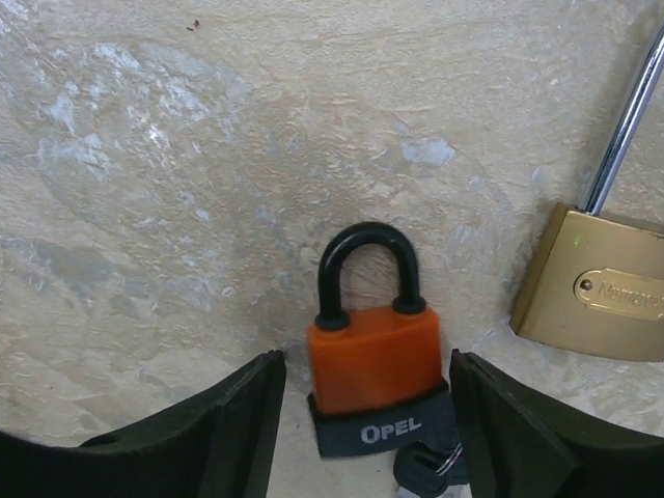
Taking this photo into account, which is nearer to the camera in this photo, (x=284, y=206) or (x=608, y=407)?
(x=284, y=206)

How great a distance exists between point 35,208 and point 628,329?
0.617 feet

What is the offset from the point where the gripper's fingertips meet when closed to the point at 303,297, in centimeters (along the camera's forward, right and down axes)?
(0.7, -2.1, -2.2)

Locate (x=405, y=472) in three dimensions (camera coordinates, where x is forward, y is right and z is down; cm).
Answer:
(17.2, 2.9, 8.7)

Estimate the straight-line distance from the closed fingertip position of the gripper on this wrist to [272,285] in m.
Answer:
0.040

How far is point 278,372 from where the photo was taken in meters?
0.132

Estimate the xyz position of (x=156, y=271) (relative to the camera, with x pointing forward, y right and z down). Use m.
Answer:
(0.148, -0.055, 0.007)

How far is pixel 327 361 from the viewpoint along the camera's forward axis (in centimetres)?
13.6

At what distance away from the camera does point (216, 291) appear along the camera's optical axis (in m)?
0.151

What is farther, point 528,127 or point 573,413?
point 528,127

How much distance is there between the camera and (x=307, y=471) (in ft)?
0.598

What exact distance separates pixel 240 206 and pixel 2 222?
70 millimetres

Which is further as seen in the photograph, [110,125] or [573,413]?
[110,125]

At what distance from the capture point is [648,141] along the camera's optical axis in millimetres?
131

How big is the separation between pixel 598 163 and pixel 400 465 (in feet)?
0.427

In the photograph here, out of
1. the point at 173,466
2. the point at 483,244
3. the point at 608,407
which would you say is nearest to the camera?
the point at 173,466

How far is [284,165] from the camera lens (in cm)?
13.5

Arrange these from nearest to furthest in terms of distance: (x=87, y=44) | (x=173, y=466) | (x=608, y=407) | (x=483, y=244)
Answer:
(x=173, y=466) < (x=87, y=44) < (x=483, y=244) < (x=608, y=407)

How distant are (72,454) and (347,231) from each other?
10.2cm

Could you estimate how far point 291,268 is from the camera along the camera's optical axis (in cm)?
14.8

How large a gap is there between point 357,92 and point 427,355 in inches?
3.22

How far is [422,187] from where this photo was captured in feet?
0.450

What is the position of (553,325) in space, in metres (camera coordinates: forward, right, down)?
(0.140, 0.072, 0.025)

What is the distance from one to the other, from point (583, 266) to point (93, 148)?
0.487ft

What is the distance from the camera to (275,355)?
13.2cm

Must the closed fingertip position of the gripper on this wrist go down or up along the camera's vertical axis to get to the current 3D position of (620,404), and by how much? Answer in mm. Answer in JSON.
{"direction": "down", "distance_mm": 25}

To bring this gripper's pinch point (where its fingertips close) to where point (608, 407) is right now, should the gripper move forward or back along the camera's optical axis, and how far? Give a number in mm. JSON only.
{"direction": "forward", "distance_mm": 26}
